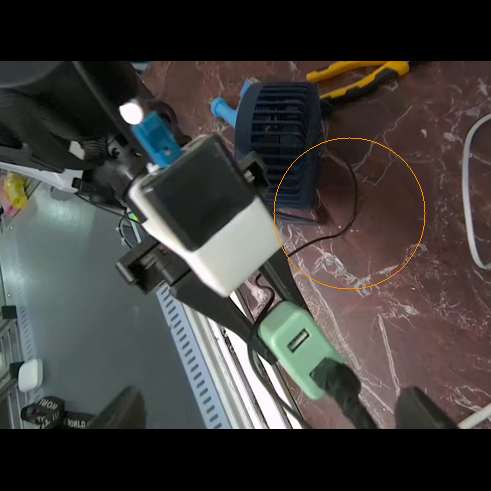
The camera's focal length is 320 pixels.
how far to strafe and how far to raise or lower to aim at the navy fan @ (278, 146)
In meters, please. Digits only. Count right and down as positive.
(0.008, -0.007)

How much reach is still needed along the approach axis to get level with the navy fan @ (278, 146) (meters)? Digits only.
0.249

